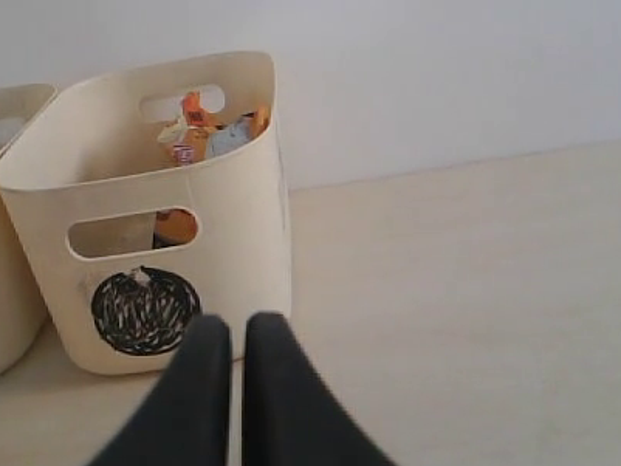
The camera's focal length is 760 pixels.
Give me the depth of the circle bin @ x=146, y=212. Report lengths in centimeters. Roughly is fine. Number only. 43
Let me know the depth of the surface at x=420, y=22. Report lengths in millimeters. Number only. 637
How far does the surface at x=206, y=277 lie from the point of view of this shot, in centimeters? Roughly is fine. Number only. 46
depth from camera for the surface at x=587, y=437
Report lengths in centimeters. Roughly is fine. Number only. 41
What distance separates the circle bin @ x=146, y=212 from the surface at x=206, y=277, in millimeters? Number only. 57
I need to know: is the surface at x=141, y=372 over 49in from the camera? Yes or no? No
